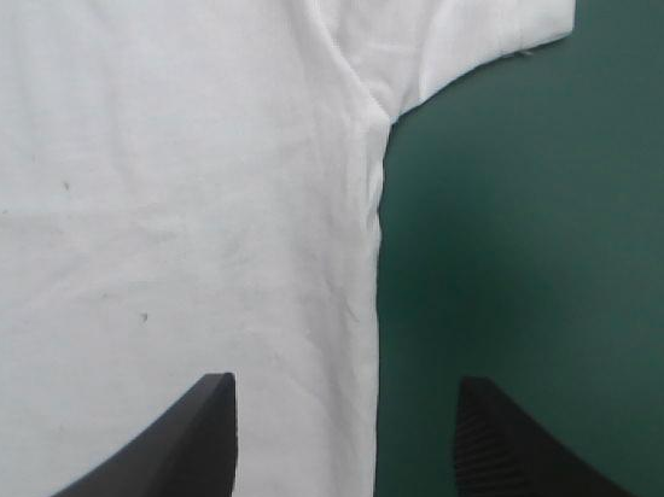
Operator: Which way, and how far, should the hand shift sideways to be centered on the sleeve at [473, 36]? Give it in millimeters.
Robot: right 39
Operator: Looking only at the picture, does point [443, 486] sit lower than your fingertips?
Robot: yes
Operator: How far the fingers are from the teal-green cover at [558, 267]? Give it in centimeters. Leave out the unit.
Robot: 10
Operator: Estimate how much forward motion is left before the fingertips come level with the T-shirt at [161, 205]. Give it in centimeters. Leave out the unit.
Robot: 10
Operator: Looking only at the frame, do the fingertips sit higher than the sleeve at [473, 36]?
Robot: no
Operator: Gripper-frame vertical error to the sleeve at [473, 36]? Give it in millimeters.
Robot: up 73
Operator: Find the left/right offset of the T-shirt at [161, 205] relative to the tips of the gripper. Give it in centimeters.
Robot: left 6
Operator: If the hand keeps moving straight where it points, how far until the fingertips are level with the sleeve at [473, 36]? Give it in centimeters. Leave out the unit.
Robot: 9
